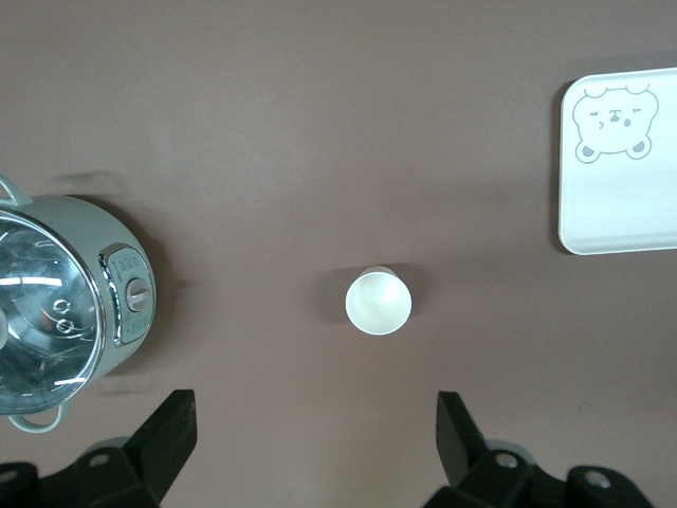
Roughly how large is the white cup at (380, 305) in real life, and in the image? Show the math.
True size ~ 7.6 cm
Edges: (355, 280), (401, 326)
Apparent size = sqrt((401 - 355)**2 + (326 - 280)**2) = 65 px
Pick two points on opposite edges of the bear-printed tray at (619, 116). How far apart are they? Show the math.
True size ~ 22.1 cm
Edges: (618, 73), (618, 251)
Apparent size = 251 - 73 = 178 px
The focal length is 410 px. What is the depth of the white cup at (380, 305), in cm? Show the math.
Distance from the camera = focal length * true size / apparent size = 410 * 7.6 / 65 = 47.9 cm
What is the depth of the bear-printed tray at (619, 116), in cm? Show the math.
Distance from the camera = focal length * true size / apparent size = 410 * 22.1 / 178 = 50.9 cm
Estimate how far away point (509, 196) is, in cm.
53.2
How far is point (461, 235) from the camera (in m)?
0.545
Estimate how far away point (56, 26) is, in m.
0.513
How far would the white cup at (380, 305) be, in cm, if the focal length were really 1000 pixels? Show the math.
Distance from the camera = focal length * true size / apparent size = 1000 * 7.6 / 65 = 116.9 cm
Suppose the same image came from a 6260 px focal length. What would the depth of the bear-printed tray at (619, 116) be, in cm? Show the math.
Distance from the camera = focal length * true size / apparent size = 6260 * 22.1 / 178 = 777.2 cm
